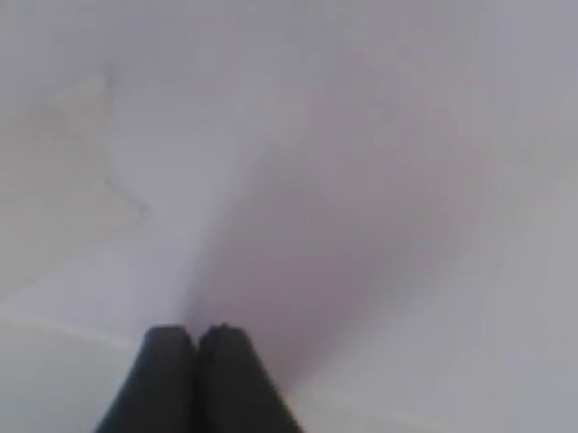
Prompt: Tell me the distance from the viewpoint to the point at x=353, y=57. I need it in meters.
Response: 0.134

Prompt: how far is it the point at x=368, y=177 to the point at x=319, y=115
I need it in meters.
Response: 0.011

Prompt: What distance is the point at x=573, y=153 from the camera at (meters)?
Response: 0.148

Prompt: The point at x=353, y=57 is how far from the point at x=573, y=153 (meters)?
Response: 0.039

